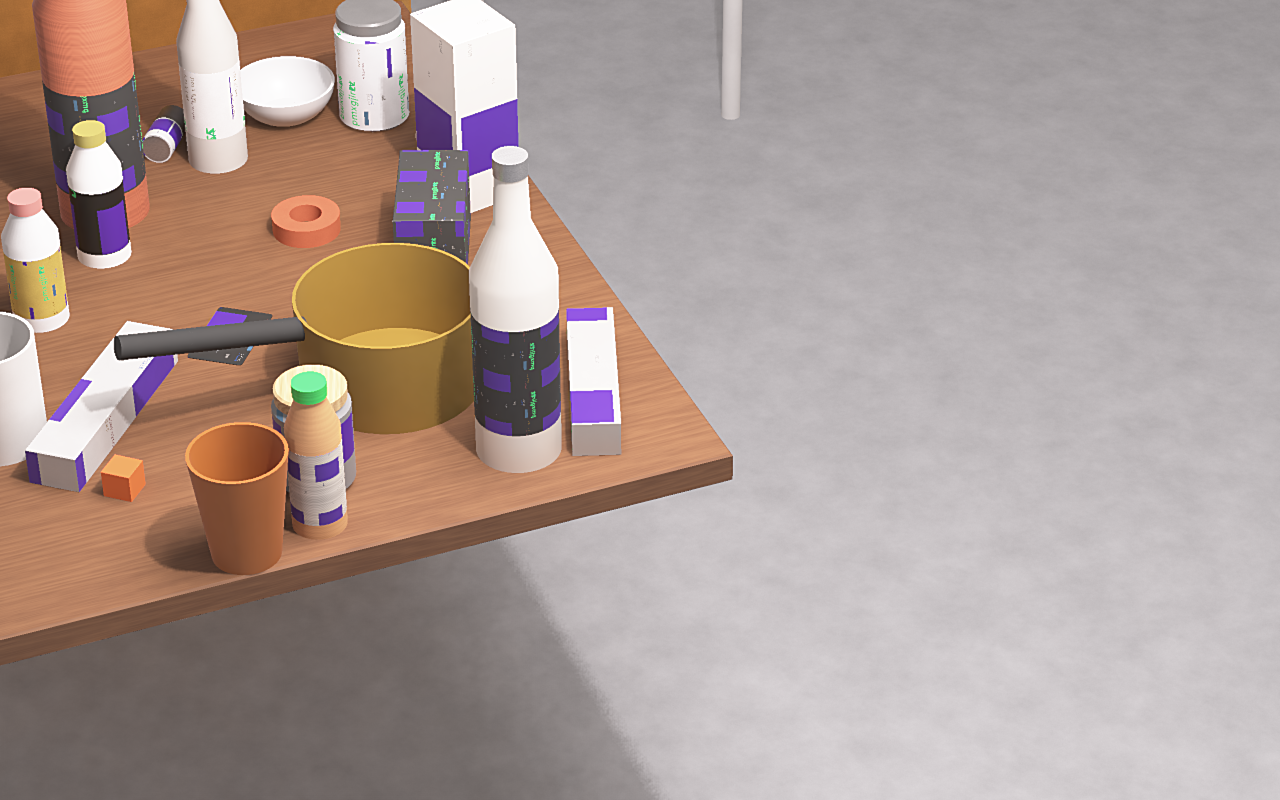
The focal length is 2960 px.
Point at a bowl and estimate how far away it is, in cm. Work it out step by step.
Position in the image: (286, 89)
Edge pixels: (242, 95), (333, 87)
Size in pixels = √((333 − 242)² + (95 − 87)²) = 91 px
True size ≈ 9.5 cm
Distance = focal length × true size / size in pixels = 2960 × 9.5 / 91 = 309.0 cm
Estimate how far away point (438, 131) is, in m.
2.903
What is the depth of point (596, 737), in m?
3.299
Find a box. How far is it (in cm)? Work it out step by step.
Position in the image: (465, 86)
Edge pixels: (415, 108), (516, 103)
Size in pixels = √((516 − 415)² + (108 − 103)²) = 101 px
True size ≈ 10.3 cm
Distance = focal length × true size / size in pixels = 2960 × 10.3 / 101 = 301.9 cm
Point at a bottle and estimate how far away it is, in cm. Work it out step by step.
Position in the image: (315, 460)
Edge pixels: (288, 457), (342, 453)
Size in pixels = √((342 − 288)² + (457 − 453)²) = 54 px
True size ≈ 4.5 cm
Distance = focal length × true size / size in pixels = 2960 × 4.5 / 54 = 246.7 cm
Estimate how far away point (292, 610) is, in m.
3.477
